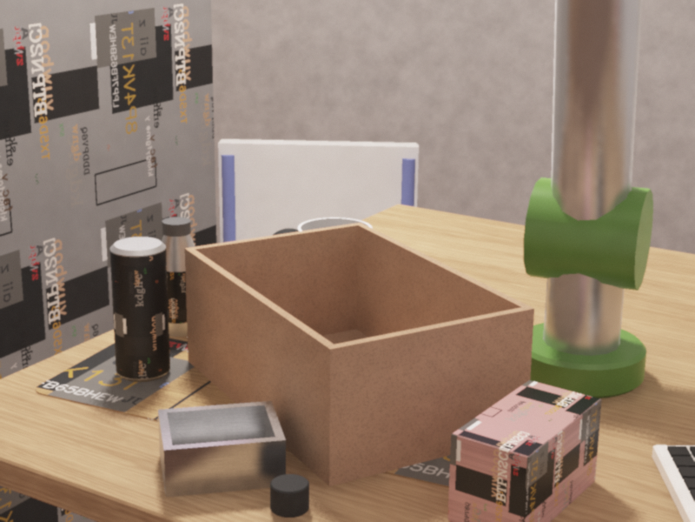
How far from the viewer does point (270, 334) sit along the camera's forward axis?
1065mm

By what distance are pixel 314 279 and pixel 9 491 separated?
707mm

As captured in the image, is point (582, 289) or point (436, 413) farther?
point (582, 289)

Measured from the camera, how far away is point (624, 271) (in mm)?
1140

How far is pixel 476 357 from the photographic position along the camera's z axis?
1046 millimetres

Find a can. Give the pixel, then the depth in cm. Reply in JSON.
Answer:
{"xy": [140, 308], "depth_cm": 117.5}

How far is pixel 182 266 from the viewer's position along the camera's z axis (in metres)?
1.296

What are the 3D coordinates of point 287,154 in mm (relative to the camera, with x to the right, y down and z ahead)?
(-127, -223, 2591)

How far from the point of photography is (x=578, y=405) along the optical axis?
0.985 meters

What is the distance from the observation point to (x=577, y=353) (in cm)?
118.9

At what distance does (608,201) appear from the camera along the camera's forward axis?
1.135 meters

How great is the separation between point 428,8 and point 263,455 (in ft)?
10.198

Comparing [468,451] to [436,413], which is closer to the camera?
[468,451]

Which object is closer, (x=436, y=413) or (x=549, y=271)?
(x=436, y=413)

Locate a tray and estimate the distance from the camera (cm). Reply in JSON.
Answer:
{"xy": [221, 457], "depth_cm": 98.5}

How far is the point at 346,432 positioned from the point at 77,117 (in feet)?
2.950

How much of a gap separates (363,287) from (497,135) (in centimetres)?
281.2

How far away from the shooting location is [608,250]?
1.136 metres

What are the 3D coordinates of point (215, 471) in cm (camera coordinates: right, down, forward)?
(-10.5, 16.8, 98.8)
